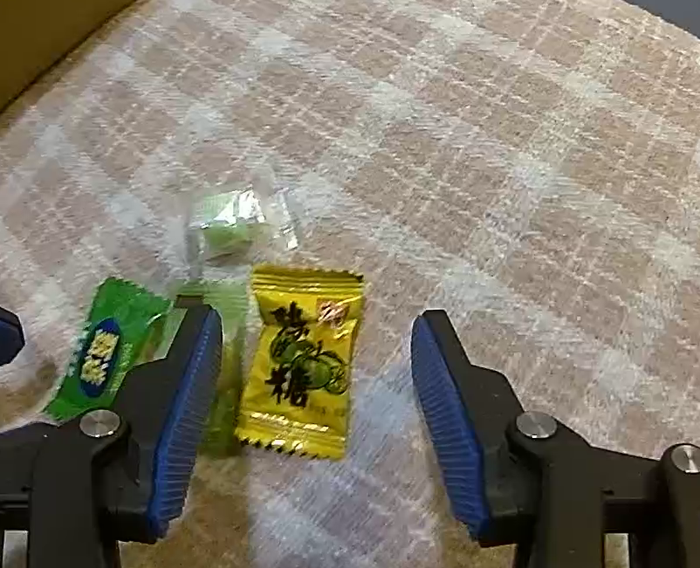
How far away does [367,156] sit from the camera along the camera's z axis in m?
0.15

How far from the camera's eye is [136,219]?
15.6cm

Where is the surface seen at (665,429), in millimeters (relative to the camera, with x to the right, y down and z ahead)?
(84, 42, 123)

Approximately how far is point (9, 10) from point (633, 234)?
21.9cm

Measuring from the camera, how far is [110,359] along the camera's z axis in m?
0.14

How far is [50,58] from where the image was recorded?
0.18 meters

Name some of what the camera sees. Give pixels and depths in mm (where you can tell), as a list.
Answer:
- dark green candy [106, 359]: 137 mm
- clear-wrapped candy [234, 219]
- pale green candy [224, 377]
- yellow candy [302, 359]: 131 mm

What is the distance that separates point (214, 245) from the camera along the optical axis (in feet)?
0.48

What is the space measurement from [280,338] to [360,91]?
3.24 inches

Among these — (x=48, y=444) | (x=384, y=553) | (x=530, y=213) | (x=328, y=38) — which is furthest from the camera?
(x=328, y=38)

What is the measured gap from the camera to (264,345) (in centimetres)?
13.3

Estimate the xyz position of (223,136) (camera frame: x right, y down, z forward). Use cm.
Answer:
(-4.0, -4.6, 16.2)

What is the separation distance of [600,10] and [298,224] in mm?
136

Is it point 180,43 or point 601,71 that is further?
point 180,43

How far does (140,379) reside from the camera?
0.302 feet

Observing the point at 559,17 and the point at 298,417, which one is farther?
the point at 559,17

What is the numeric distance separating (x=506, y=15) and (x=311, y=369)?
13.5cm

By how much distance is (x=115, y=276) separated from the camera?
0.15m
